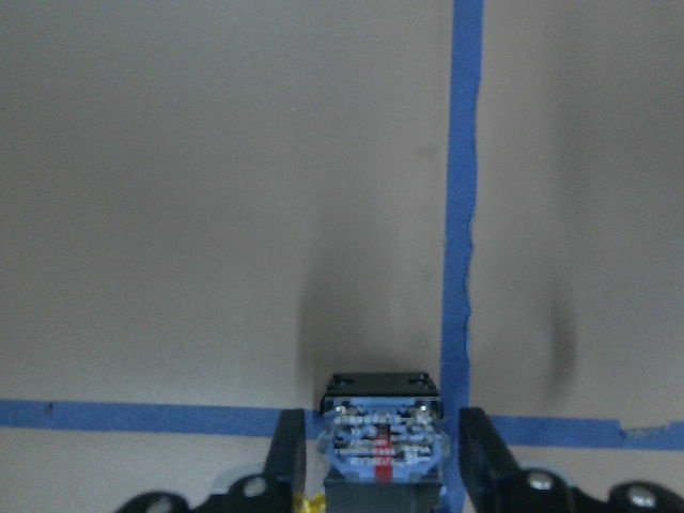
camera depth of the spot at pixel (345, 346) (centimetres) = 17
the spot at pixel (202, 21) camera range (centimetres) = 17
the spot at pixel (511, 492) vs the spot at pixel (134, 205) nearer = spot at pixel (511, 492)
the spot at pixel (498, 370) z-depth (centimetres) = 16
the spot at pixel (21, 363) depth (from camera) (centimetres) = 17
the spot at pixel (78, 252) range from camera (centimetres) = 17
